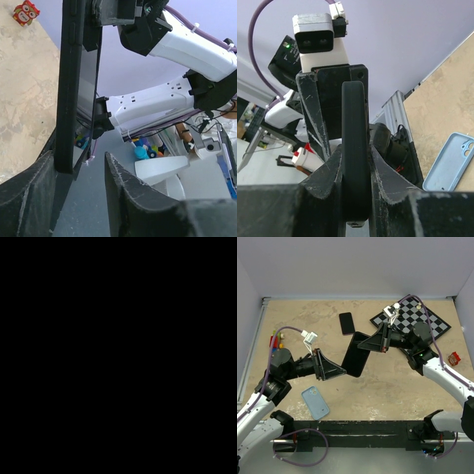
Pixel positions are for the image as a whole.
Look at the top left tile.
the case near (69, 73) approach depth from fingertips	1.6 centimetres
